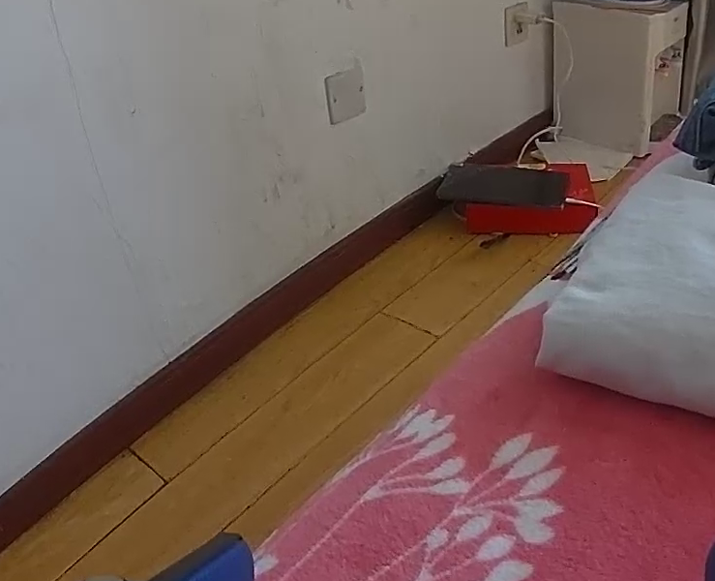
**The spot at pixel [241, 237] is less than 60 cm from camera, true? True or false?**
false

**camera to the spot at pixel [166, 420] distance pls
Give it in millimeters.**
1105 mm

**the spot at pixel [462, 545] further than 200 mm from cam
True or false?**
true

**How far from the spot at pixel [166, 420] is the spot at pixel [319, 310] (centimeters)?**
33 cm

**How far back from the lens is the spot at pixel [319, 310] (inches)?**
50 in

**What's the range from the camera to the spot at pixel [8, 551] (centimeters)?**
94 cm

